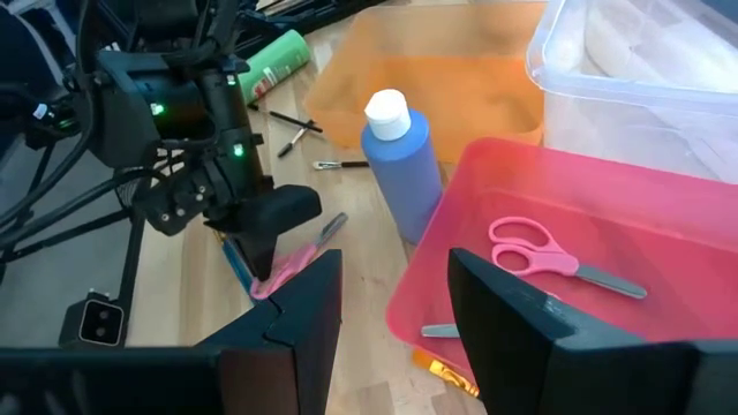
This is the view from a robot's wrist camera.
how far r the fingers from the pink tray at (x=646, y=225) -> ~11.8 inches
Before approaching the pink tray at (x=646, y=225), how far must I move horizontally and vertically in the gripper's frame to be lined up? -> right: 8.7 inches; down: 2.7 inches
